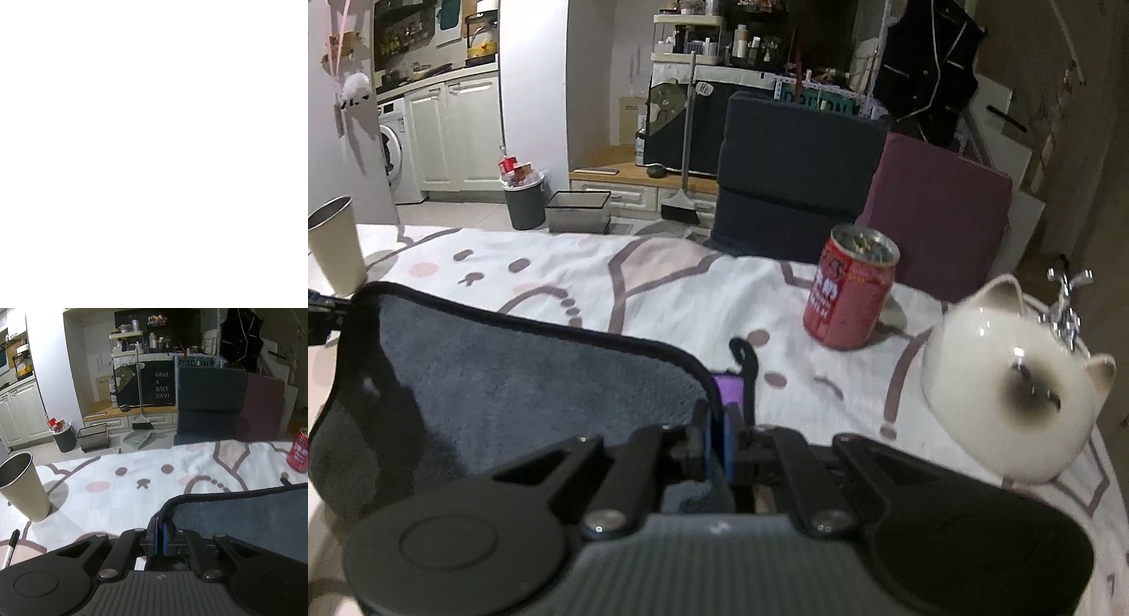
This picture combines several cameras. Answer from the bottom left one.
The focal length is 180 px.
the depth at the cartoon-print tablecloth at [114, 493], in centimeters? about 29.4 cm
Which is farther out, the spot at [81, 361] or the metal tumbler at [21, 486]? the spot at [81, 361]
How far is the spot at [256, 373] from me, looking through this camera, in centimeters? about 138.9 cm
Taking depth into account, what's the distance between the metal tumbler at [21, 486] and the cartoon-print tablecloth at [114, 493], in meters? about 0.156 m
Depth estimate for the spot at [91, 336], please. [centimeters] about 164.8 cm
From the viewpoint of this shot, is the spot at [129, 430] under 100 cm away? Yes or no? no
